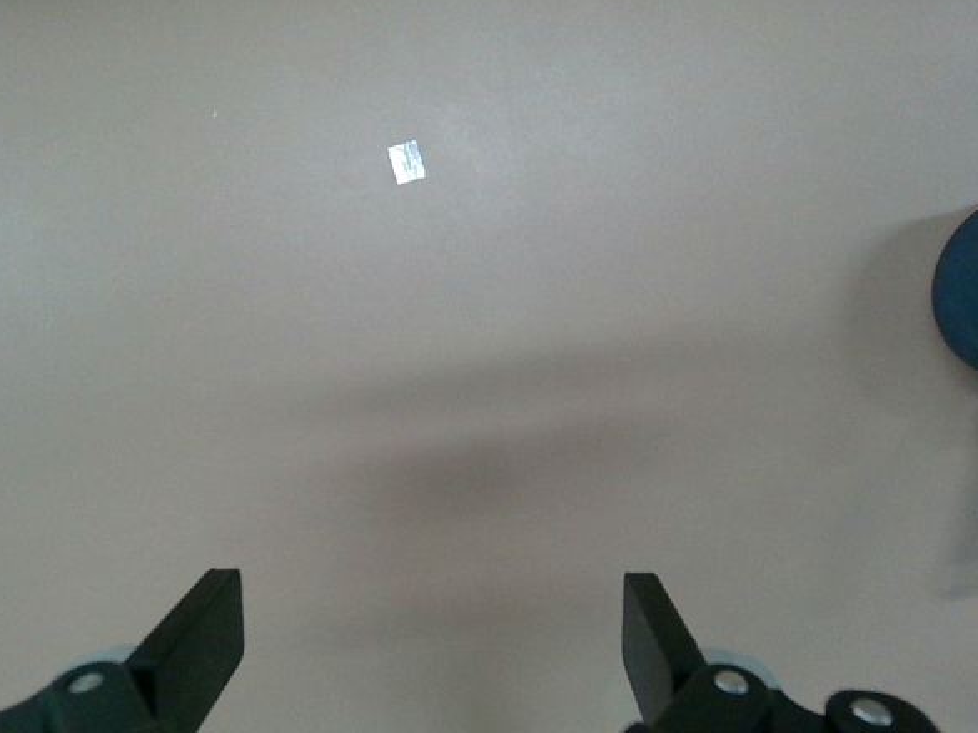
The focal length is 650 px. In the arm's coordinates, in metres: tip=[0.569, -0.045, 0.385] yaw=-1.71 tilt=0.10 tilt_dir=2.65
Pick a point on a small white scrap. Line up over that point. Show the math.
Small white scrap: at (408, 162)
Spot straight below the gripper: (479, 329)
Offset right in the image ≈ -0.058 m
Offset up in the image ≈ 0.138 m
Image right, in the arm's axes = (cos(yaw), sin(yaw)) = (cos(-1.71), sin(-1.71)) = (-0.139, -0.990)
Image up, in the arm's axes = (-sin(yaw), cos(yaw)) = (0.990, -0.139)
Move = offset right * image right + offset up * image up = -0.058 * (-0.139, -0.990) + 0.138 * (0.990, -0.139) = (0.145, 0.038) m
New position = tip + move = (0.569, -0.045) + (0.145, 0.038) = (0.714, -0.007) m
Length of the move = sqrt(0.145^2 + 0.038^2) = 0.150 m
Lined up already (within 0.02 m)? 0.150 >= 0.02, so no
